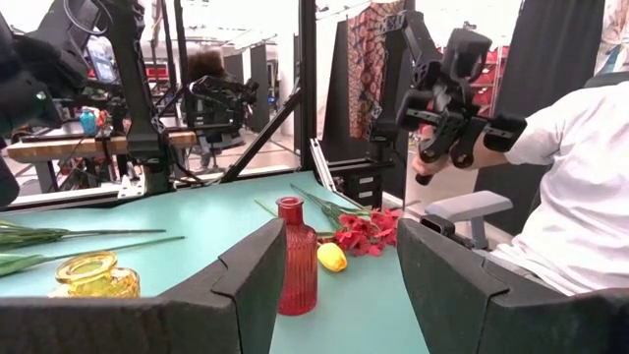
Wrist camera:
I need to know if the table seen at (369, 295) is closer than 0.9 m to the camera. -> yes
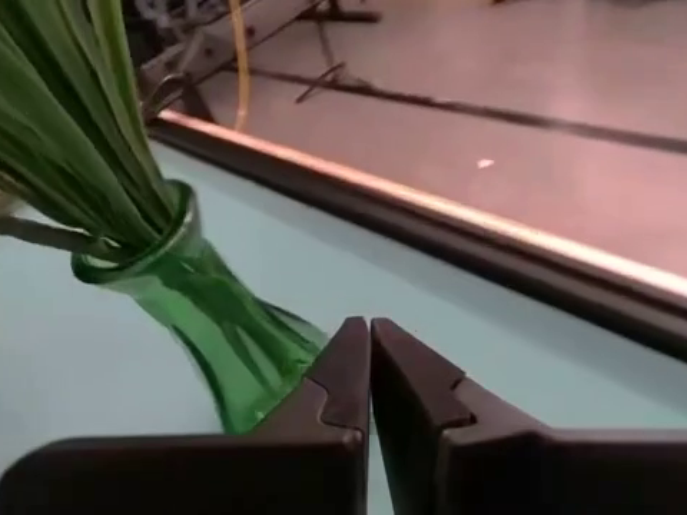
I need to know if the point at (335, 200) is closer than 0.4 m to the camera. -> yes
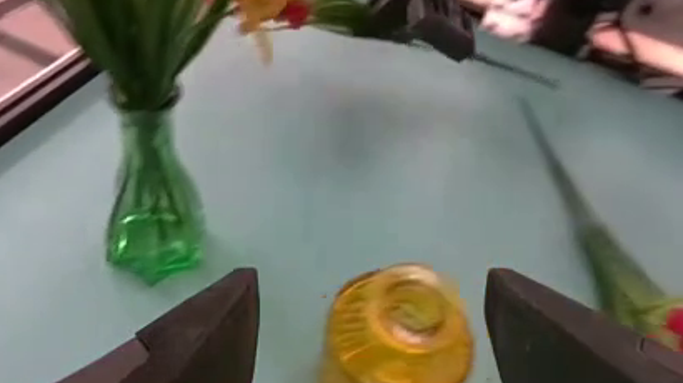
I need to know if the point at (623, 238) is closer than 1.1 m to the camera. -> yes
